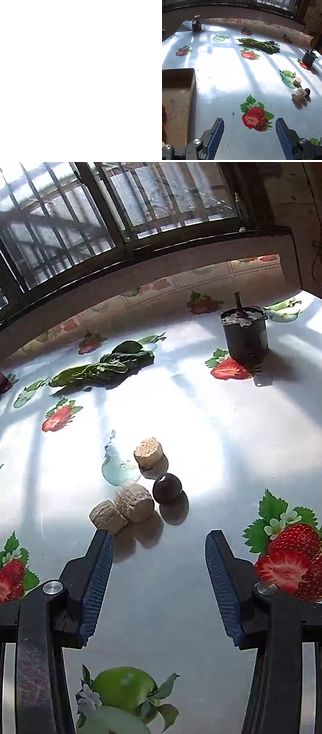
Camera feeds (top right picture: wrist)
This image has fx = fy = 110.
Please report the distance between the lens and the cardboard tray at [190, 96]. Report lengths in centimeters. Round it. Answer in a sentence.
The cardboard tray at [190, 96] lies at roughly 20 centimeters from the camera.
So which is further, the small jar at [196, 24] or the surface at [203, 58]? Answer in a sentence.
Of the pair the small jar at [196, 24] and the surface at [203, 58], the one farther out is the small jar at [196, 24].
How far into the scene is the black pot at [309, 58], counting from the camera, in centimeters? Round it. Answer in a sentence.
In camera coordinates, the black pot at [309, 58] has a depth of 42 centimeters.
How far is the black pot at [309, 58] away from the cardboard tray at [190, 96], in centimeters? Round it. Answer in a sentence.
The segment joining the black pot at [309, 58] and the cardboard tray at [190, 96] has a length of 48 centimeters.
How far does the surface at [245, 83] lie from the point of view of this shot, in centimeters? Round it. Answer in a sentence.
The camera sees the surface at [245, 83] at a depth of 29 centimeters.
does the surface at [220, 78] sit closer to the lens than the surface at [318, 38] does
yes
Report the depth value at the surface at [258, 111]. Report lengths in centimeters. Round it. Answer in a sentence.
The depth of the surface at [258, 111] is 24 centimeters.
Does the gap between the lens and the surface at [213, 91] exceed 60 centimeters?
no
